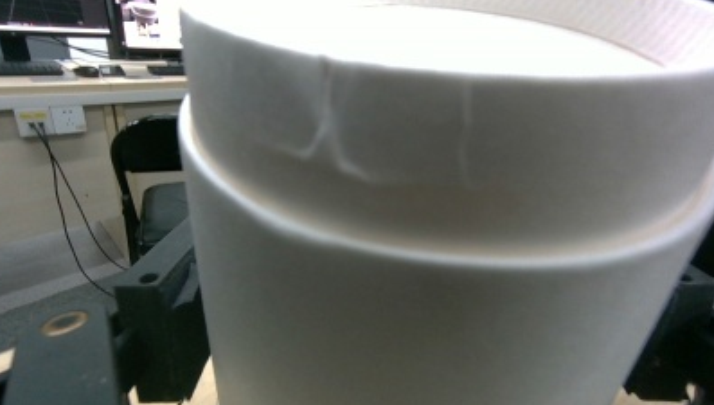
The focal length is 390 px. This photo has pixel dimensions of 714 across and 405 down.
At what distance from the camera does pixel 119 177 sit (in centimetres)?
100.3

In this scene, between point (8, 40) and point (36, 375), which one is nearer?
point (36, 375)

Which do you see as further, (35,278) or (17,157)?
(35,278)

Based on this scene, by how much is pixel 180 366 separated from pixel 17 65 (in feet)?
5.602

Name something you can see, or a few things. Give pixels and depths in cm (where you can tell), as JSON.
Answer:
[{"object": "black folding chair", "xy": [155, 198], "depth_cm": 124.7}, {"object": "wall socket", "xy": [51, 119], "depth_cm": 119.2}, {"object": "paper cup", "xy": [441, 252]}]

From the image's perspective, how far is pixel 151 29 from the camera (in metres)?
1.578

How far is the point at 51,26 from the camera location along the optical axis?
136.0cm

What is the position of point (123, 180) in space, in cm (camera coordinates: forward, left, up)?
(101.6, 61.5, 5.7)

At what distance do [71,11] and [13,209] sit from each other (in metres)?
0.730

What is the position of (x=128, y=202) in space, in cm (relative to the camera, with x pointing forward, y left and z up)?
(106.5, 62.9, 0.0)

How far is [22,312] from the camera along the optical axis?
1.294 metres

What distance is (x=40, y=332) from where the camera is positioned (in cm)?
6.0

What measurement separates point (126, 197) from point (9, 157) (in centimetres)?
46.3

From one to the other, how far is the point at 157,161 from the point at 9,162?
576mm

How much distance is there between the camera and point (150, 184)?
145.7cm

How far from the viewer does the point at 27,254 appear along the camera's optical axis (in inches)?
60.32

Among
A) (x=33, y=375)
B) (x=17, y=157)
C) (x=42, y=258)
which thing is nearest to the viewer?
(x=33, y=375)

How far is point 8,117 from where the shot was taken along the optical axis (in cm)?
112.9
